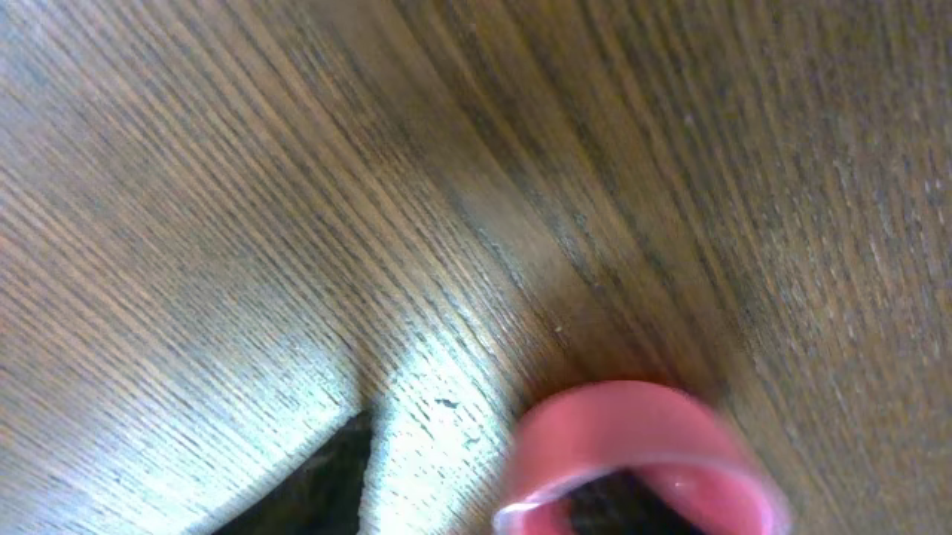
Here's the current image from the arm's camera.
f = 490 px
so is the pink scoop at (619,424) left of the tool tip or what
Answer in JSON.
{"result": false}
